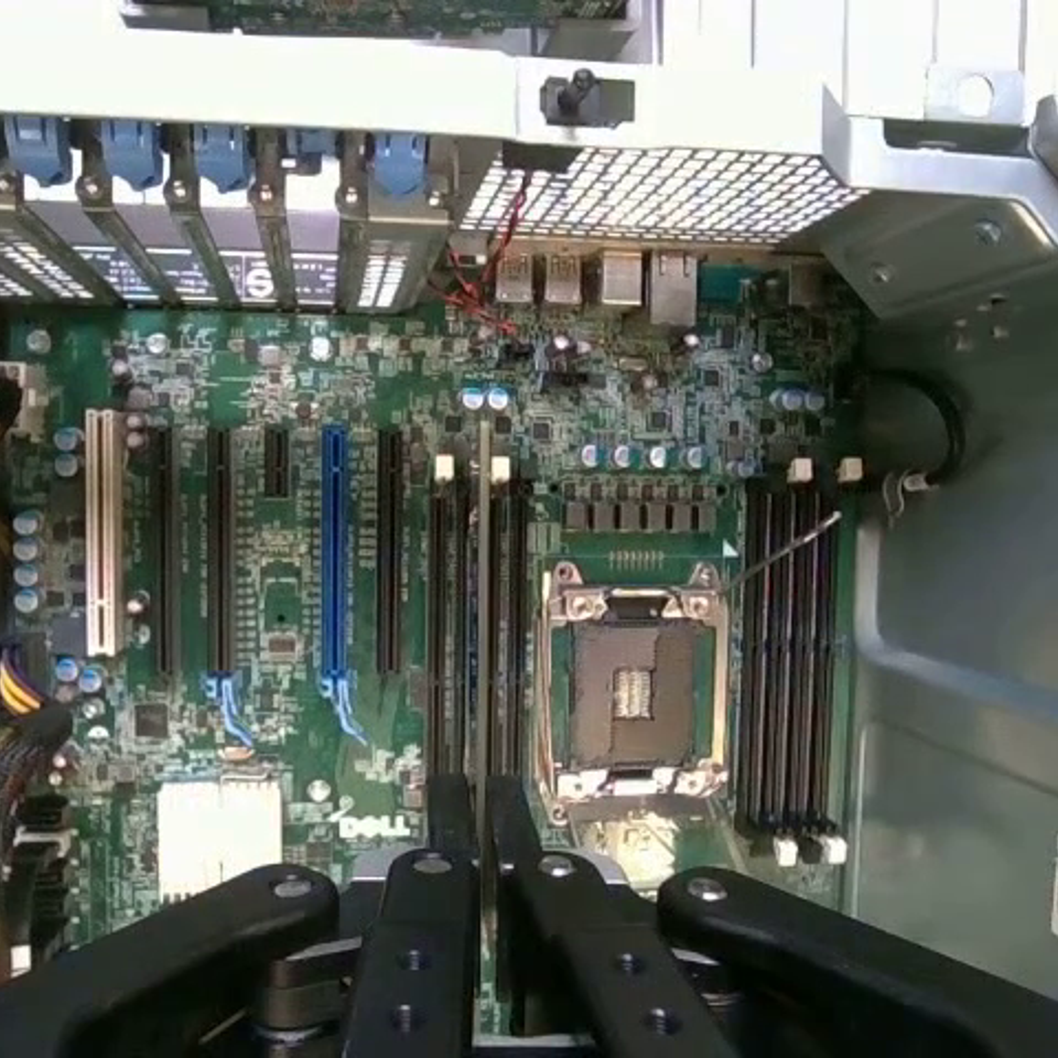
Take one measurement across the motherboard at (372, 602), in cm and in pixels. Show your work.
Actual span ≈ 31.9 cm
Endpoints: (12, 622), (846, 578)
Apparent span = sqrt((846 - 12)^2 + (622 - 578)^2) = 835 px
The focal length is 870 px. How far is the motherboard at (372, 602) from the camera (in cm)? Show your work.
Depth = focal length * actual span / apparent span = 870 * 31.9 / 835 = 33.2 cm
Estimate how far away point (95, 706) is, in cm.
31.6
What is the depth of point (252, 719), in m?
0.32
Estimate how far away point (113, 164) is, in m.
0.19
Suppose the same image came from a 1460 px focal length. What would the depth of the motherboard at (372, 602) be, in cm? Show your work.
Depth = focal length * actual span / apparent span = 1460 * 31.9 / 835 = 55.8 cm
